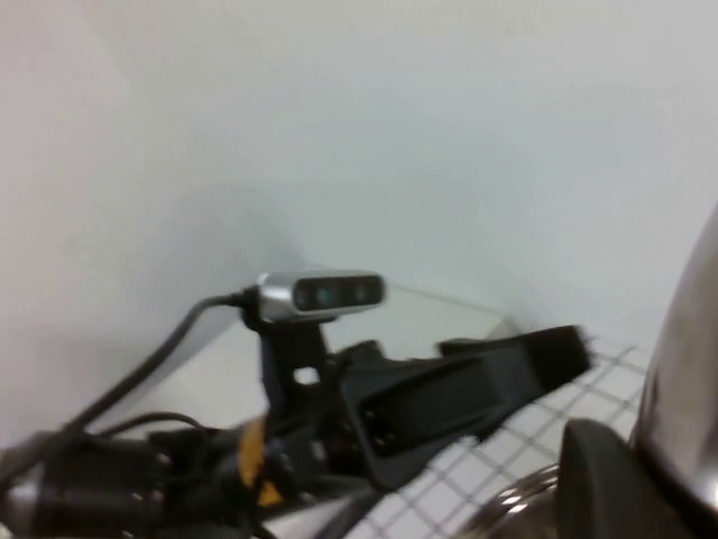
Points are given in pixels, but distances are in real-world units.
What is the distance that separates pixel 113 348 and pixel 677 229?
0.893 meters

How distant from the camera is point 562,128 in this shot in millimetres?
506

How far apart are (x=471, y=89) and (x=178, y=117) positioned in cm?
65.2

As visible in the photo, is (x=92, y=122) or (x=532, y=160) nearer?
(x=532, y=160)

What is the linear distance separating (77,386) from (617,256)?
2.827ft

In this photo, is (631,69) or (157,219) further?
(157,219)

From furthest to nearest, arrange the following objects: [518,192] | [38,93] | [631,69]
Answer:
[38,93], [518,192], [631,69]

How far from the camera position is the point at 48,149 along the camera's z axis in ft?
3.190

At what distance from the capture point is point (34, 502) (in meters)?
0.334

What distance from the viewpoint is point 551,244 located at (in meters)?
0.631

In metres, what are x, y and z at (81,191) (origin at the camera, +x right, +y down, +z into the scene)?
(-0.407, -0.137, 1.013)

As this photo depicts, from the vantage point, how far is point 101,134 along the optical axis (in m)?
1.013

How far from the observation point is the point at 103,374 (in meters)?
1.120

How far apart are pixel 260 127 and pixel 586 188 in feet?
1.670

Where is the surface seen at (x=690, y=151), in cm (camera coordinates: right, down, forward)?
(21.1, -8.5, 43.5)

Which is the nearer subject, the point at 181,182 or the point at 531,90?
the point at 531,90

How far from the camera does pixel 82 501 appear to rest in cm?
33.8

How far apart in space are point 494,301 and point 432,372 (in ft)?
1.804

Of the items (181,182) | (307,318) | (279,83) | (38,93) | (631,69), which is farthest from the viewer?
(181,182)

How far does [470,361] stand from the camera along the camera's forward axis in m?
0.271

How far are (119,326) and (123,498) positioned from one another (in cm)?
81.0

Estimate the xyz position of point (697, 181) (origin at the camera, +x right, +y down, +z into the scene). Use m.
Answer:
(0.223, -0.068, 0.451)

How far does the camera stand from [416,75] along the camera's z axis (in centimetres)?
60.0
